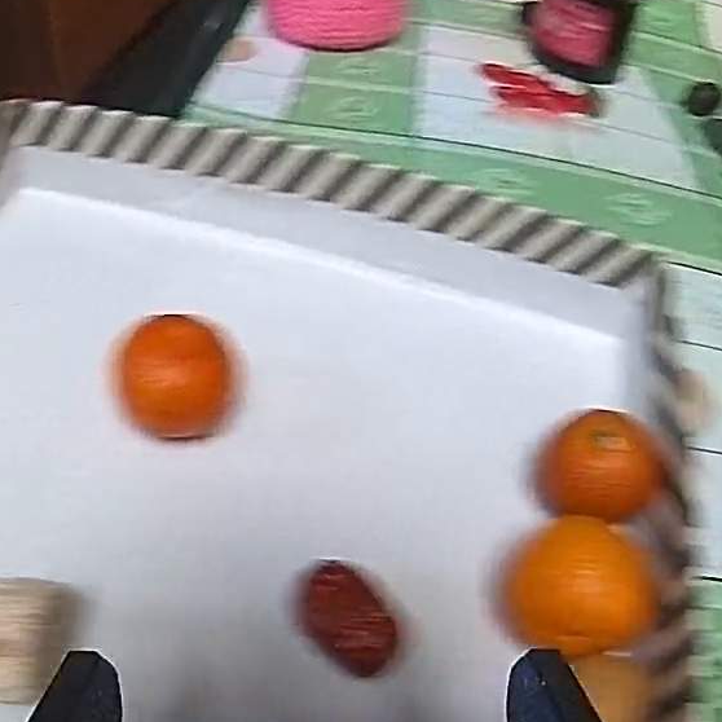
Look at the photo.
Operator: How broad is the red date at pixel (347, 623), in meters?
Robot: Approximately 0.018 m.
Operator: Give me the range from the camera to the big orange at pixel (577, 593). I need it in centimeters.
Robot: Roughly 16.4 cm from the viewpoint.
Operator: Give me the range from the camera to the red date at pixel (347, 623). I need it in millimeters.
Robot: It's about 170 mm away.
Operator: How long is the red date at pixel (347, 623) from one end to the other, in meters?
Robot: close to 0.026 m
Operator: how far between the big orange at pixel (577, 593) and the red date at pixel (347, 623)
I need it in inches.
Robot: Around 2.0 in.
